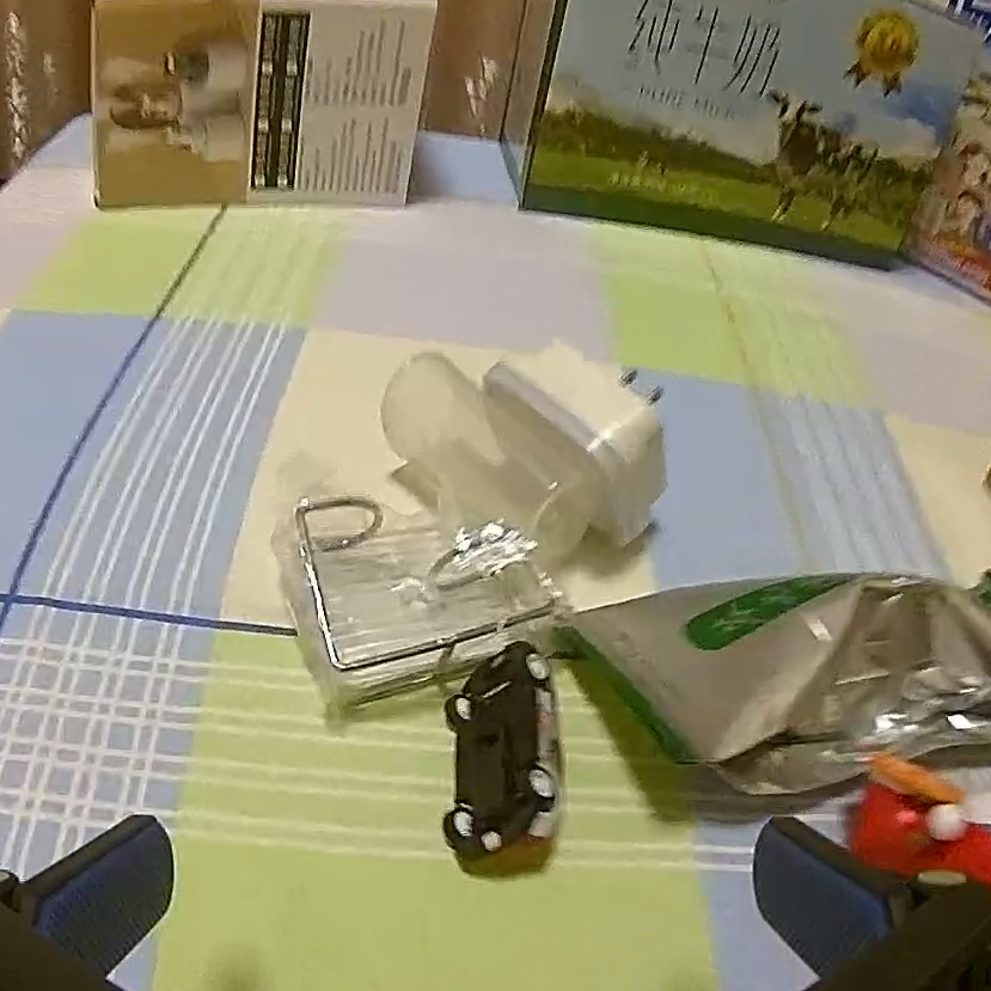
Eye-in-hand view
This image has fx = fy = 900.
Of the white box and the white plug adapter, which one is farther from the camera? Between the white box and the white plug adapter, the one that lies farther from the camera is the white box.
The black toy car — real length (centimetres)? In the real world, the longest dimension of the black toy car is about 6.3 cm.
how far apart the black toy car seen at (503, 759) and the white box seen at (262, 84)
Use centimetres. Between the black toy car and the white box, the distance is 37.7 cm.
